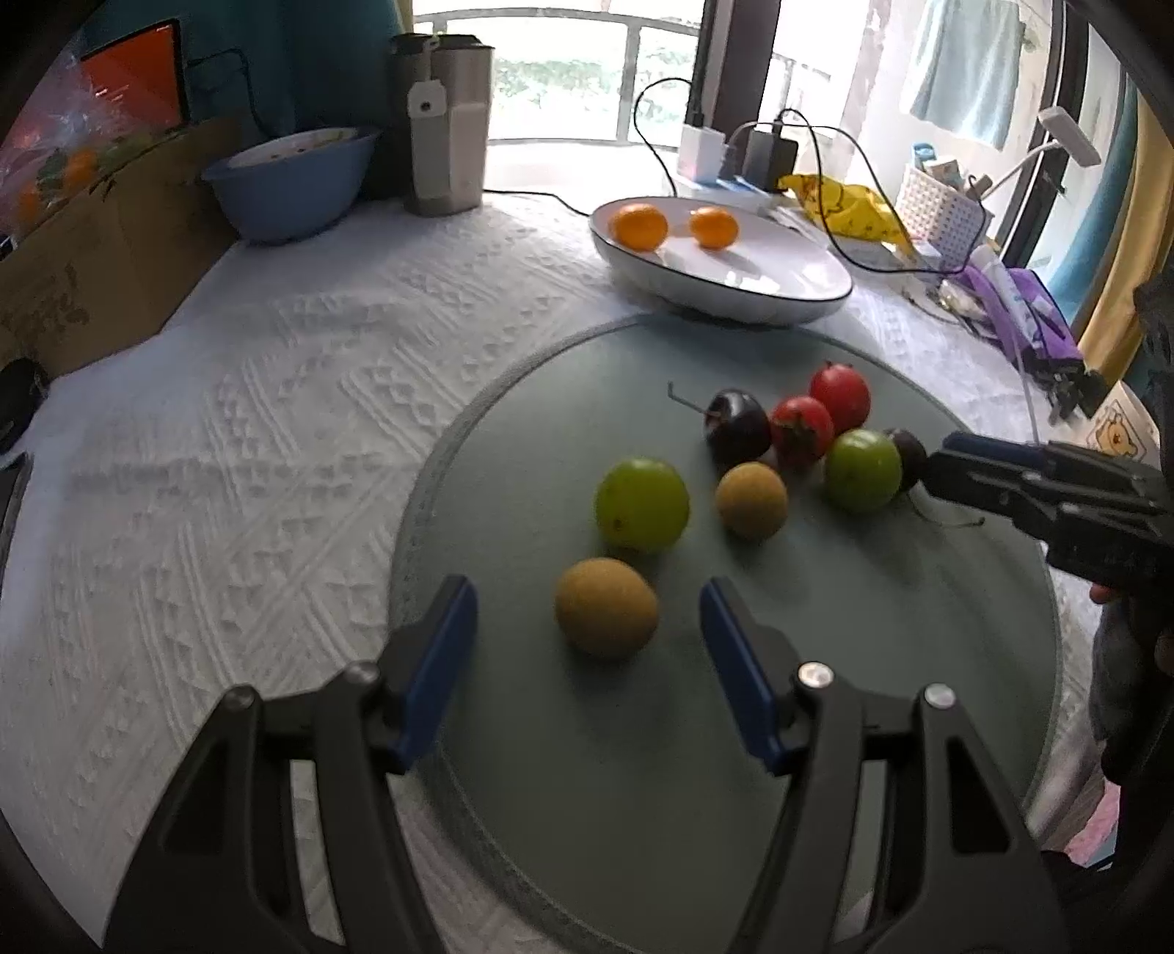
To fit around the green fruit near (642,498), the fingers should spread 28 millimetres.
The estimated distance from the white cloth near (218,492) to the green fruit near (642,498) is 166 millimetres.
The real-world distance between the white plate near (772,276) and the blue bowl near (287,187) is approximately 365 millimetres.
